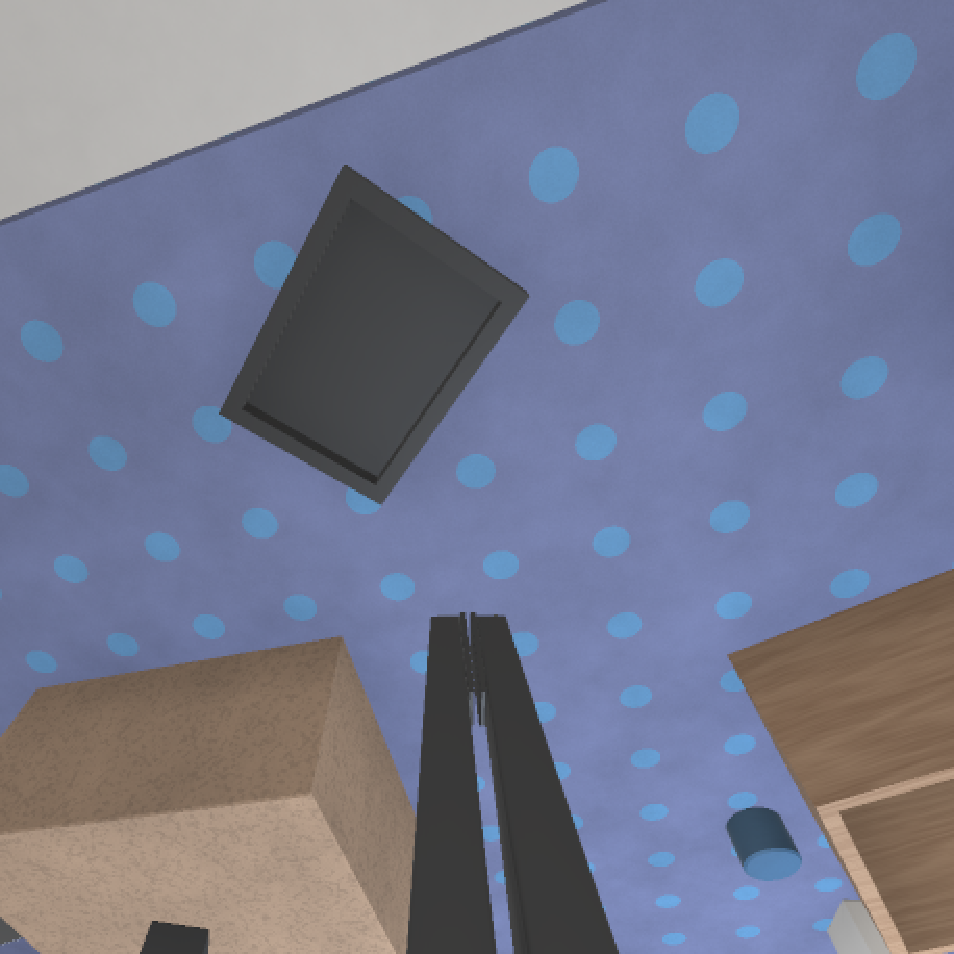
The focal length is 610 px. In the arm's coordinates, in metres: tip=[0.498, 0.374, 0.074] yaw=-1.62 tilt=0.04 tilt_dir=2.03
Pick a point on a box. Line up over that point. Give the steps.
Box: pixel (203, 838)
Spot straight below the gripper: (454, 426)
Error right in the picture: about -0.100 m
Error up in the picture: about -0.140 m
Picture right, in the arm's axes = (cos(yaw), sin(yaw)) = (cos(-1.62), sin(-1.62)) = (-0.049, -0.999)
Picture up, in the arm's axes = (-sin(yaw), cos(yaw)) = (0.999, -0.049)
Move = error right * picture right + error up * picture up = -0.100 * (-0.049, -0.999) + (-0.140) * (0.999, -0.049) = (-0.135, 0.107) m
Target = tip + move = (0.498, 0.374) + (-0.135, 0.107) = (0.363, 0.481) m
Distance to move = sqrt((-0.135)^2 + 0.107^2) = 0.172 m
Lined up before moving (within 0.02 m)? 0.172 >= 0.02, so no
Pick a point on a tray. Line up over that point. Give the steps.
Tray: pixel (369, 338)
Spot straight below the gripper: (454, 426)
Error right in the picture: about -0.032 m
Error up in the picture: about 0.036 m
Picture right, in the arm's axes = (cos(yaw), sin(yaw)) = (cos(-1.62), sin(-1.62)) = (-0.049, -0.999)
Picture up, in the arm's axes = (-sin(yaw), cos(yaw)) = (0.999, -0.049)
Move = error right * picture right + error up * picture up = -0.032 * (-0.049, -0.999) + 0.036 * (0.999, -0.049) = (0.038, 0.030) m
Target = tip + move = (0.498, 0.374) + (0.038, 0.030) = (0.536, 0.404) m
Distance to move = sqrt(0.038^2 + 0.030^2) = 0.048 m
Lined up before moving (within 0.02 m)? 0.048 >= 0.02, so no
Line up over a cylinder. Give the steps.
Cylinder: pixel (763, 844)
Spot straight below the gripper: (454, 426)
Error right in the picture: about 0.170 m
Error up in the picture: about -0.238 m
Picture right, in the arm's axes = (cos(yaw), sin(yaw)) = (cos(-1.62), sin(-1.62)) = (-0.049, -0.999)
Picture up, in the arm's axes = (-sin(yaw), cos(yaw)) = (0.999, -0.049)
Move = error right * picture right + error up * picture up = 0.170 * (-0.049, -0.999) + (-0.238) * (0.999, -0.049) = (-0.246, -0.158) m
Target = tip + move = (0.498, 0.374) + (-0.246, -0.158) = (0.252, 0.216) m
Distance to move = sqrt((-0.246)^2 + (-0.158)^2) = 0.292 m
Lined up before moving (within 0.02 m)? 0.292 >= 0.02, so no
